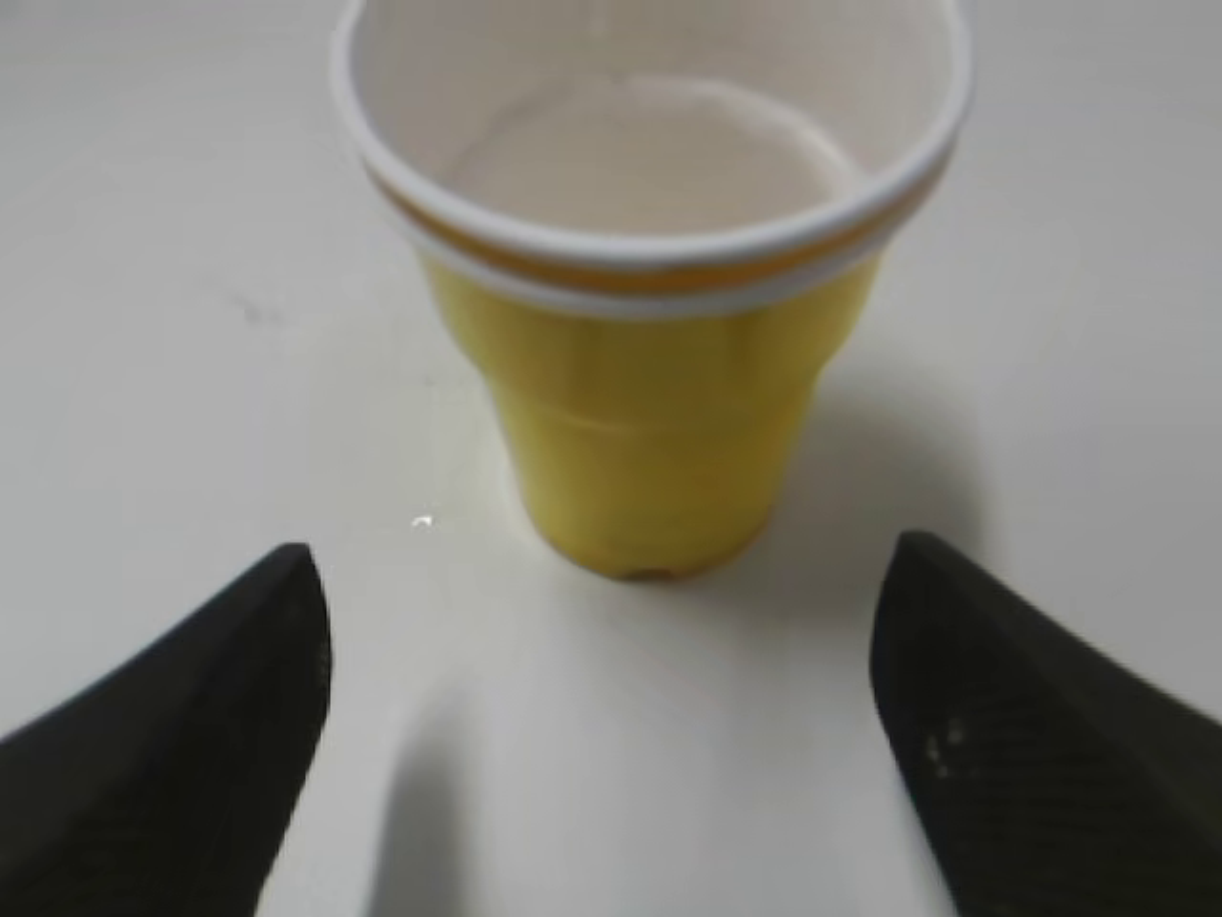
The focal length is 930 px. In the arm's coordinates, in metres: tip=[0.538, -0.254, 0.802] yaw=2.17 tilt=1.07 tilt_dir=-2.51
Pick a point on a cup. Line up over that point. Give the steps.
Cup: at (650, 383)
Spot straight below the gripper: (616, 698)
Offset right in the image ≈ 0.007 m
Offset up in the image ≈ 0.011 m
Image right, in the arm's axes = (cos(yaw), sin(yaw)) = (cos(2.17), sin(2.17)) = (-0.564, 0.826)
Image up, in the arm's axes = (-sin(yaw), cos(yaw)) = (-0.826, -0.564)
Move = offset right * image right + offset up * image up = 0.007 * (-0.564, 0.826) + 0.011 * (-0.826, -0.564) = (-0.013, 0.000) m
New position = tip + move = (0.538, -0.254) + (-0.013, 0.000) = (0.525, -0.254) m
Length of the move = sqrt((-0.013)^2 + 0.000^2) = 0.013 m
Lined up already (within 0.02 m)? 0.013 < 0.02, so yes
